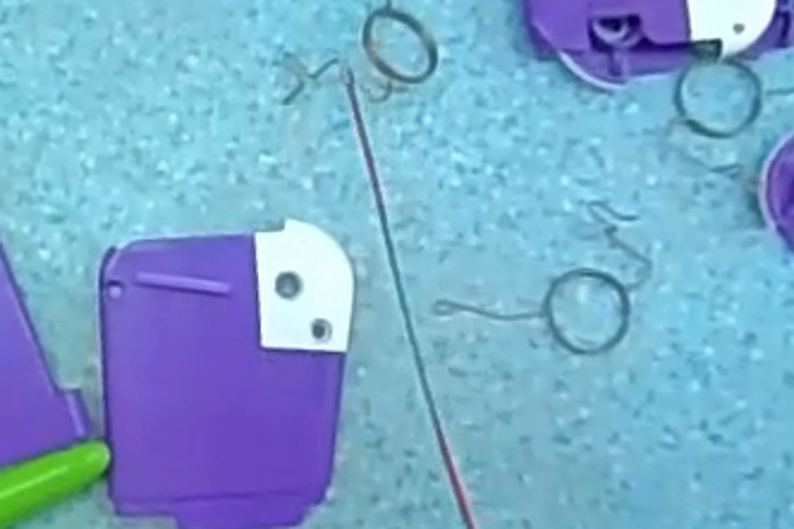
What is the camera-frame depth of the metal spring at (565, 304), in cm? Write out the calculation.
Edge pixels: (442, 319), (617, 212)
Physical span parallel to the image plane ≈ 4.4 cm
Span in pixels = √((617 − 442)² + (319 − 212)²) = 205 px
Focal length ≈ 1340 px
Distance = focal length × physical span ÷ span in pixels = 1340 × 4.4 ÷ 205 = 28.8 cm
